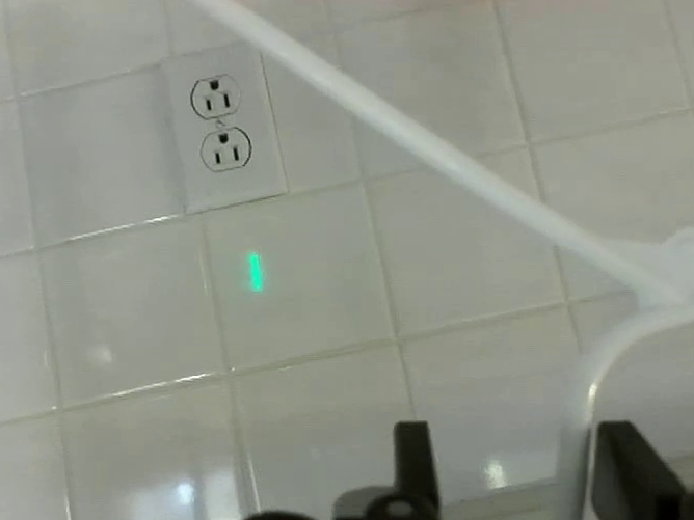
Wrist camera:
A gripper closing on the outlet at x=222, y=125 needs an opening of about 71 millimeters.
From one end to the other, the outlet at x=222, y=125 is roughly 119 millimeters.
